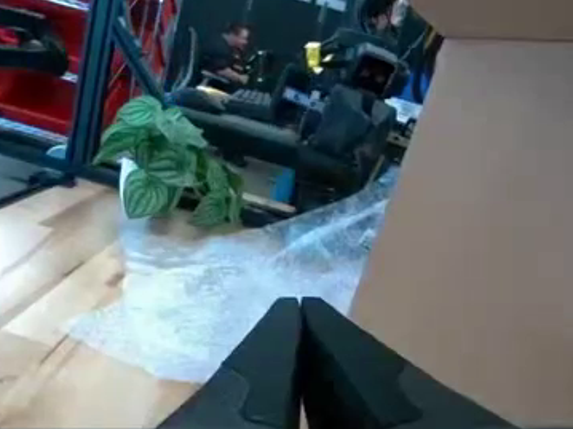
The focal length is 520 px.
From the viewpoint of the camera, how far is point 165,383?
37.3 cm

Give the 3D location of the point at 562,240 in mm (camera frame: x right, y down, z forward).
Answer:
(115, 11, 221)

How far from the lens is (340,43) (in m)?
0.61

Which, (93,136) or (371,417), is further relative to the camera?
(93,136)

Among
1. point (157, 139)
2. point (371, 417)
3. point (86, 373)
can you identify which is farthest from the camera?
point (157, 139)

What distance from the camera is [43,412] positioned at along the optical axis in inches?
12.43

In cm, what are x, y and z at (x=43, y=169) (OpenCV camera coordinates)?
(-41.0, -7.5, 85.4)

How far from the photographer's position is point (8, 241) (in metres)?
0.55

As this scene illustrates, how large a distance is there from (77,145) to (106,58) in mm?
148

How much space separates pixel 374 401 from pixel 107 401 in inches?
12.74

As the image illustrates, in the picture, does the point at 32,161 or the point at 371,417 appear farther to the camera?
the point at 32,161

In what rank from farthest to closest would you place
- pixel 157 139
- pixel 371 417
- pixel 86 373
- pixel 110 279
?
pixel 157 139
pixel 110 279
pixel 86 373
pixel 371 417

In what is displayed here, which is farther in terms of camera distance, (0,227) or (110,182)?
(110,182)

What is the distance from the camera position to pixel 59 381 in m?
0.34

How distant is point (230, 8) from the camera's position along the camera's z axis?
9.741 ft

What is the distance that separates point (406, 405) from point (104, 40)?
0.80m

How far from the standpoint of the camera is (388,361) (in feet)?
0.25

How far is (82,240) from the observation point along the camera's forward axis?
60.2cm

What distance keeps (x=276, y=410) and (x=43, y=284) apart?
0.48 meters

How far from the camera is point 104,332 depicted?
1.380 feet

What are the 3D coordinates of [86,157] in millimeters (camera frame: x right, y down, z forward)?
(-325, -93, 828)

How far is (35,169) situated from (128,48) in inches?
10.65

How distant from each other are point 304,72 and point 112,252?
11.81 inches
